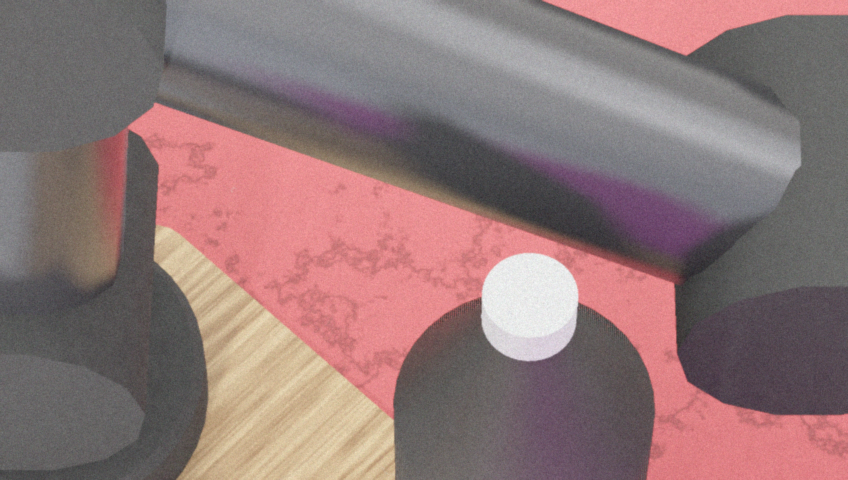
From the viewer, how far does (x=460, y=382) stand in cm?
101.6

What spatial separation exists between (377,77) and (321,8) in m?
0.030

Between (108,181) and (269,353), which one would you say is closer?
(108,181)

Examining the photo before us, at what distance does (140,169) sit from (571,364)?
0.281 metres

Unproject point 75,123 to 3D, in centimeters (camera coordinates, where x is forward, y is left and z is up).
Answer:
(101.3, 11.2, 3.8)

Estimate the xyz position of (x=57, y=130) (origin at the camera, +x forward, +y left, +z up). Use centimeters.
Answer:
(101.7, 11.9, 3.5)

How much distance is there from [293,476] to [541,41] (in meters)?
0.307

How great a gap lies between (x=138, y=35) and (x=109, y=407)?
0.261 meters

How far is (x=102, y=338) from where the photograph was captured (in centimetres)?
117.7

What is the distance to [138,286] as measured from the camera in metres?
1.208

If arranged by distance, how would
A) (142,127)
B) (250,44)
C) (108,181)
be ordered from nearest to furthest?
(250,44) → (108,181) → (142,127)

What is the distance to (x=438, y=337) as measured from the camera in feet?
3.416

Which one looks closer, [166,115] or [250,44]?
[250,44]

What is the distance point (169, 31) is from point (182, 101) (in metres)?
0.034

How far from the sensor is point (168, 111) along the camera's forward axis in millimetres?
1385

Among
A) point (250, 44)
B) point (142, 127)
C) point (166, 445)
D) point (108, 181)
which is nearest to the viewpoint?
point (250, 44)

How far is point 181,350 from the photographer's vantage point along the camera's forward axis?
1.286 meters

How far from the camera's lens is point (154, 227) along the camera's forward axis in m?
1.237

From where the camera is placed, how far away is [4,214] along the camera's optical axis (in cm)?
109.9

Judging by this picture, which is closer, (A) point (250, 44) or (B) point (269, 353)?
(A) point (250, 44)

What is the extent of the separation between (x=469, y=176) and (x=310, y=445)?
277 mm

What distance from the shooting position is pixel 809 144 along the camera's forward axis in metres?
1.096

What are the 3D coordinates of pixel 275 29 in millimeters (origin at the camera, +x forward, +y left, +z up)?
(1010, 48, 68)
